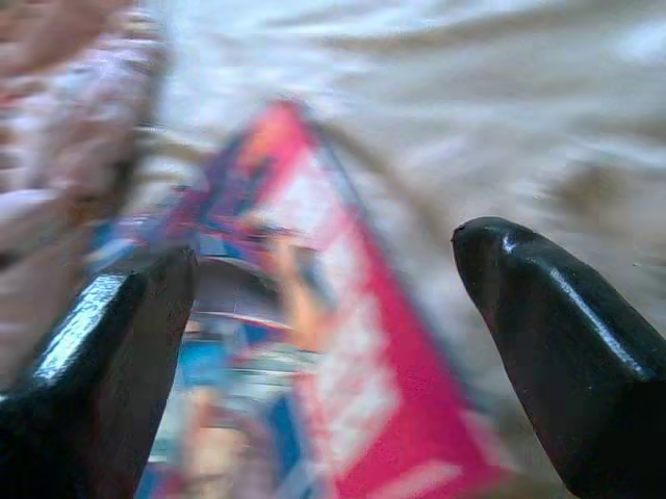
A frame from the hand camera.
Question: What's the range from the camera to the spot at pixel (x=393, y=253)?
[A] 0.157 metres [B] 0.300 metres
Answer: A

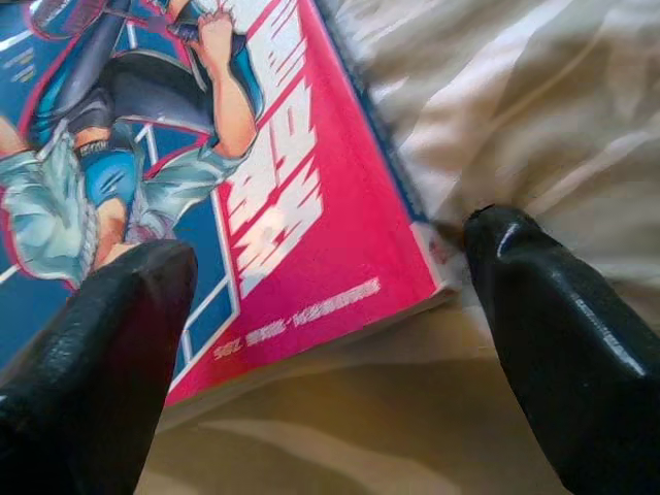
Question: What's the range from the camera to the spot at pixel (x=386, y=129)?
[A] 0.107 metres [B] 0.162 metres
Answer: A

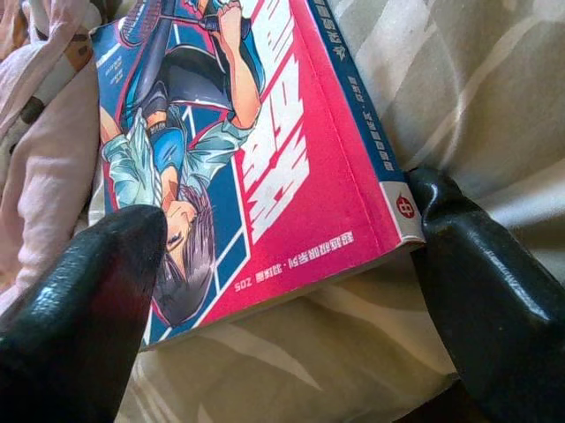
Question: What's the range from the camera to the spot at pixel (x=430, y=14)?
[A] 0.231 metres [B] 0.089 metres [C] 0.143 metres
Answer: B

